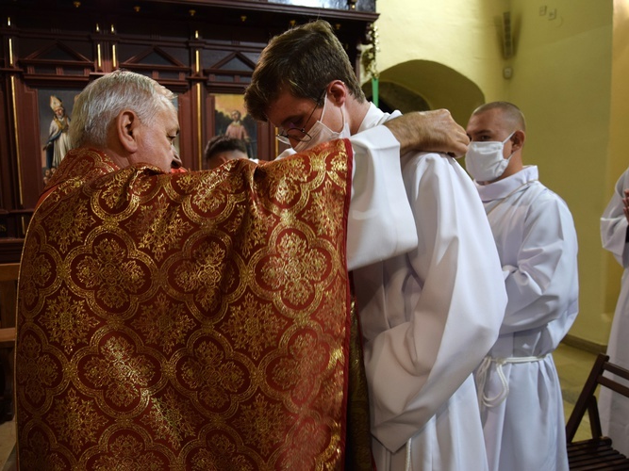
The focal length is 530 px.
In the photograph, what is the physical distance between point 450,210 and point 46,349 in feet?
3.33

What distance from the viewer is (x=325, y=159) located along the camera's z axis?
1.24 meters

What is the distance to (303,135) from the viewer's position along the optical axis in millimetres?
1555

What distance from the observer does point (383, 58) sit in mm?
7136

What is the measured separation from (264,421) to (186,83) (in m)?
5.11

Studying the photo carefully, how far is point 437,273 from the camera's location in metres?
1.24

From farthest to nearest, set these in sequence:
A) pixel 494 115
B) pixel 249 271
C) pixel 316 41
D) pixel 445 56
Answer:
pixel 445 56
pixel 494 115
pixel 316 41
pixel 249 271

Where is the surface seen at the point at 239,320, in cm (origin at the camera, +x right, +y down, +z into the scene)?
(-17, 19, 118)

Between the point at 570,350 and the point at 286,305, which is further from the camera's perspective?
the point at 570,350

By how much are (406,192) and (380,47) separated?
6.22 metres

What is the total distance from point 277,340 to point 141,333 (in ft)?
1.05

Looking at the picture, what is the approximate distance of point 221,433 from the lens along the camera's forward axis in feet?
3.98

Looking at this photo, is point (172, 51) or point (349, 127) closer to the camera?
point (349, 127)

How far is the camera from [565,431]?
2.63 m

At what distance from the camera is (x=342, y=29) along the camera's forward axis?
6.08 m

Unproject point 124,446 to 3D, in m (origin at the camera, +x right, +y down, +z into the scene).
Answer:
(-0.44, 0.49, 1.23)

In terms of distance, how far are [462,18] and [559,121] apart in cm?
207

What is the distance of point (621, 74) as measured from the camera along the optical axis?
5923 mm

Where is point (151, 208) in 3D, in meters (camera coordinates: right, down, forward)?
(-0.38, -0.06, 1.23)

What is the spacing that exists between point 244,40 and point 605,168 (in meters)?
4.38

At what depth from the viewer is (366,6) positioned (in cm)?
606

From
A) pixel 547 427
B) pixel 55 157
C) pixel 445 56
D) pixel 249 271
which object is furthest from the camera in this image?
pixel 445 56

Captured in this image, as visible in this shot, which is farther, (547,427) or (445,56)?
(445,56)
